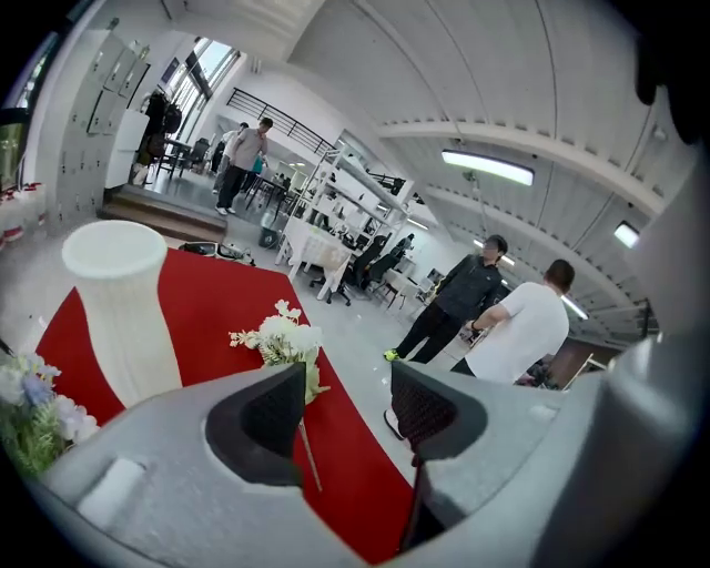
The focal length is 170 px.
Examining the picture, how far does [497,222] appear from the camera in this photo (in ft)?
9.11

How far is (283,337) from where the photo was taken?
0.28m

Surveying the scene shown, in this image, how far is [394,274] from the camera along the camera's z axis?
3.52m

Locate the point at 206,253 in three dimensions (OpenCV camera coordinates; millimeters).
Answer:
(-1547, -301, 1471)

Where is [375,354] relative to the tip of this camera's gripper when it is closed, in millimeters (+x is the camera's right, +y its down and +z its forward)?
(284, 808, 1758)

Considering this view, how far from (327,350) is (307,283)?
1.17 metres

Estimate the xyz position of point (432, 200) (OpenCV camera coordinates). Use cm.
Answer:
(214.5, -214.4, 392.0)

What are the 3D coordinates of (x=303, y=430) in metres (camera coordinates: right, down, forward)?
(-0.073, 0.231, 0.202)

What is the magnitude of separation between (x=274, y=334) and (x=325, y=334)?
1516 millimetres

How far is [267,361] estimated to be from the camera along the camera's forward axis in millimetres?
264

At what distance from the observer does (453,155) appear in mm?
1641

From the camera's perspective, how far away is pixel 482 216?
307.7 cm

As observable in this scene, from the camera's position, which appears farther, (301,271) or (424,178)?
(424,178)

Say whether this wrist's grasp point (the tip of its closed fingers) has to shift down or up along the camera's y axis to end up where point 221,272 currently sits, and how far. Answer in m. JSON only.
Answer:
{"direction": "up", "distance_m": 0.081}

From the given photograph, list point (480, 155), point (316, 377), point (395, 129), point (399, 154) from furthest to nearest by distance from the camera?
point (399, 154)
point (395, 129)
point (480, 155)
point (316, 377)

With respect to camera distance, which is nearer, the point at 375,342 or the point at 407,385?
the point at 407,385

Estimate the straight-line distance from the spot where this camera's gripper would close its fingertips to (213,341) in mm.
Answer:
325

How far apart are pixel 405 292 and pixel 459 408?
11.473 feet

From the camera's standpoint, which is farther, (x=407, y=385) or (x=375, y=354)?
(x=375, y=354)

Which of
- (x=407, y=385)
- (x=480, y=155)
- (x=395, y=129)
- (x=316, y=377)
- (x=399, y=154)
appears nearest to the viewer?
(x=407, y=385)

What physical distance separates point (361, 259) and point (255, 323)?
6.993 ft

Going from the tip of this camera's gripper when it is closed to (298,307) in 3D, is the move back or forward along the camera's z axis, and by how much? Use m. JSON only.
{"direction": "forward", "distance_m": 0.419}

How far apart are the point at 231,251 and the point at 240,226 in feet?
2.89

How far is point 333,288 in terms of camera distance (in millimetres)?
2137

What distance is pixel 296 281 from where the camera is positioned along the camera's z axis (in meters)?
2.30

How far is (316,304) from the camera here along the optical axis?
2.10 metres

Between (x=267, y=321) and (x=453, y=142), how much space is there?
3.00 m
